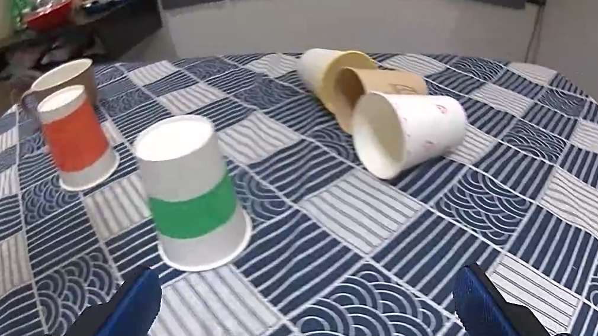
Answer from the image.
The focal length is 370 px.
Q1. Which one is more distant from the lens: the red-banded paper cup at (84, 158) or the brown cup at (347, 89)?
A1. the brown cup

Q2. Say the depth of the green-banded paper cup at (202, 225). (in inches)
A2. 9.0 inches

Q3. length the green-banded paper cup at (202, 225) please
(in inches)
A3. 4.3 inches

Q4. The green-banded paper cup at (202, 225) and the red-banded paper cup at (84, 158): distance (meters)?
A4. 0.179 meters

